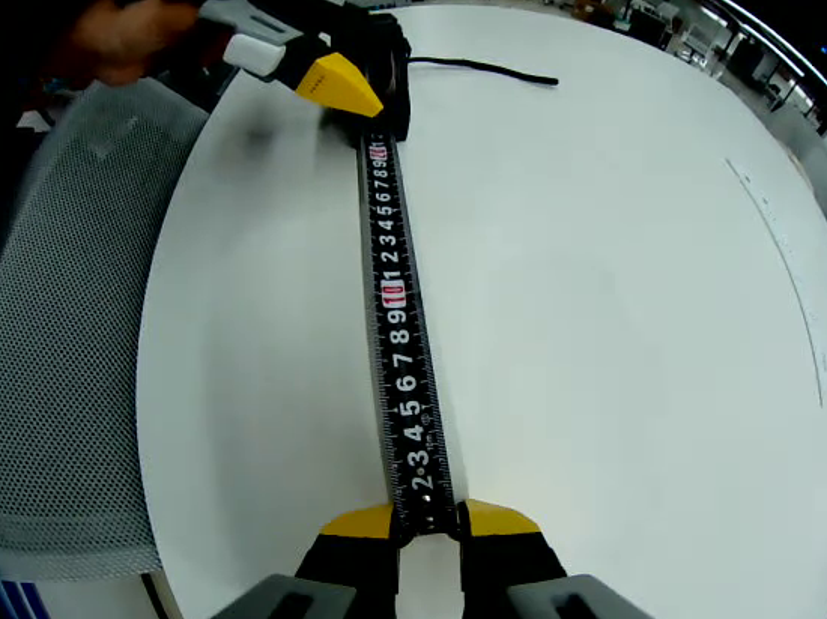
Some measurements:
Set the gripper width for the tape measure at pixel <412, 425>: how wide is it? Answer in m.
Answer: 0.023 m
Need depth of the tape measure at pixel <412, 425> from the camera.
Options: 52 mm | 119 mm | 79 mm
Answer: 119 mm
